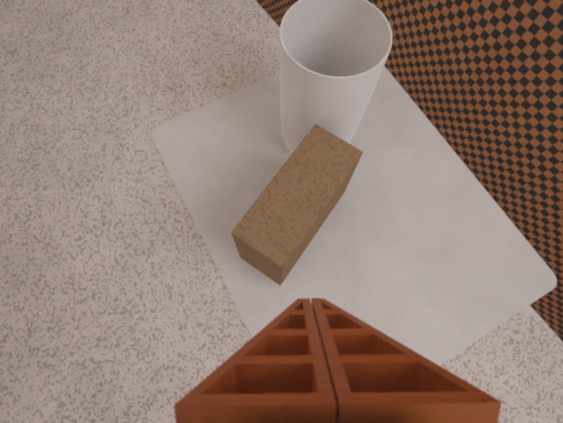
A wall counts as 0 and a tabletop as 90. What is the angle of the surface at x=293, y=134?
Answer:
~3 degrees
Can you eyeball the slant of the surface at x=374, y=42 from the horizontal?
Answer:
~89 degrees
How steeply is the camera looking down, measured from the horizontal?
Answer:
~70 degrees
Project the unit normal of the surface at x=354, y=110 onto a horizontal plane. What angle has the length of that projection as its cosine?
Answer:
~2 degrees
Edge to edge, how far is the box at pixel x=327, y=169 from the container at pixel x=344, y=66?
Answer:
~7 mm
